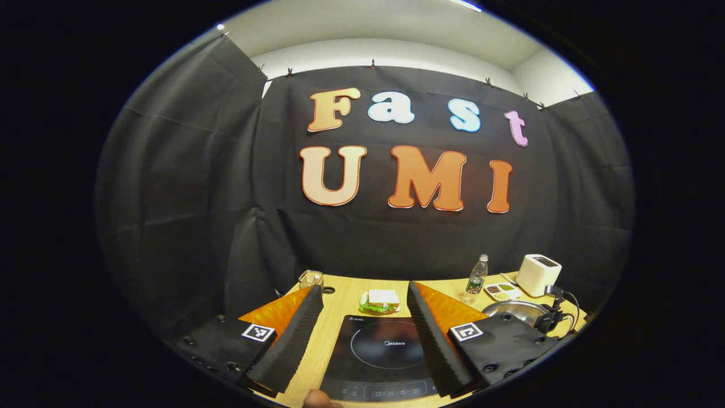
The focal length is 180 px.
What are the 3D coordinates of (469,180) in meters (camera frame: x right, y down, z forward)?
(0.461, -0.124, 0.676)

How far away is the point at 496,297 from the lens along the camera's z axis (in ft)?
1.469

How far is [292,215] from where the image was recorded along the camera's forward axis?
77.2 centimetres

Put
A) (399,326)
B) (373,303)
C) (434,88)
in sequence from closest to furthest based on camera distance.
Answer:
(399,326) → (373,303) → (434,88)

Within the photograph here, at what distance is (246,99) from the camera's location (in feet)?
1.930

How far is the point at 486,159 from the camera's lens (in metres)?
0.652

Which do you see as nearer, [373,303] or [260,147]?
[373,303]

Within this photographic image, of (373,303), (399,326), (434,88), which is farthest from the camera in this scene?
(434,88)

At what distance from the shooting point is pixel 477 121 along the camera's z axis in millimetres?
658

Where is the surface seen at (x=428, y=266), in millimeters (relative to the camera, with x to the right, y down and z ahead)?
(300, 309, 740)

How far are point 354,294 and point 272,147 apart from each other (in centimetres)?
80.8

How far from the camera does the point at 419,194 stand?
0.721 metres

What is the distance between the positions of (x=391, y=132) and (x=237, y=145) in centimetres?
68.1

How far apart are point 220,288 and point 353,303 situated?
1.804 feet

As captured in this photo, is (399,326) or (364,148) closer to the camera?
(399,326)

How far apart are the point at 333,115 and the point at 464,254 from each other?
915 millimetres

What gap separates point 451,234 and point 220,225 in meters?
0.955

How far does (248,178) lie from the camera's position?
27.49 inches

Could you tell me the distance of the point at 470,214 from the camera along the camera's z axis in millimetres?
683

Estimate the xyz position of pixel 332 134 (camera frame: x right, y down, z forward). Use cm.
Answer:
(-12.7, -35.3, 72.2)

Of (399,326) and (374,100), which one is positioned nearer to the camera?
(399,326)

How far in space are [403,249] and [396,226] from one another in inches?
4.78

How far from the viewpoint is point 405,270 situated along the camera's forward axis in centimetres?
76.8
